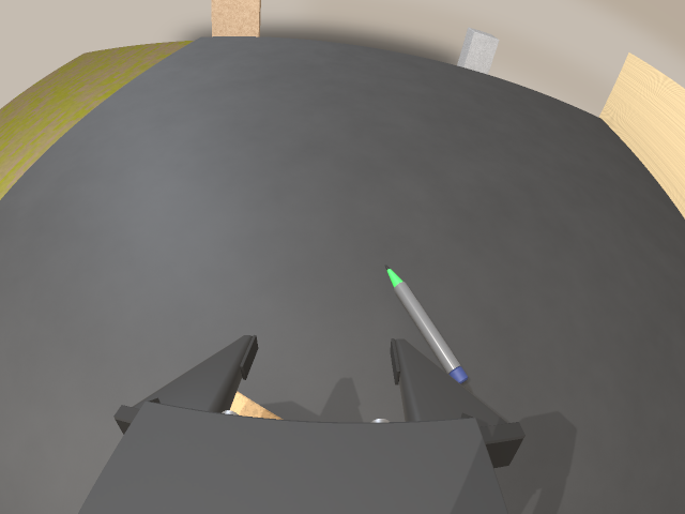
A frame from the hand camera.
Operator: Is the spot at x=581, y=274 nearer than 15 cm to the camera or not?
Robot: No.
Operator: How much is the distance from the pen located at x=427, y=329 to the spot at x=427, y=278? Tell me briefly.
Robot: I get 4.8 cm.
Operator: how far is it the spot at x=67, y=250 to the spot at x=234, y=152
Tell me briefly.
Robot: ~18.3 cm
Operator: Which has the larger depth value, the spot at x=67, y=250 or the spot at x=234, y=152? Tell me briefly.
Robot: the spot at x=234, y=152
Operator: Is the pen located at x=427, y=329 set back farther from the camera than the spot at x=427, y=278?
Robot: No.
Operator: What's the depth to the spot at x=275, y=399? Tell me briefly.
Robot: Approximately 17.1 cm.
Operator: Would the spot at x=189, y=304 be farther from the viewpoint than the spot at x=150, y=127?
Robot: No.
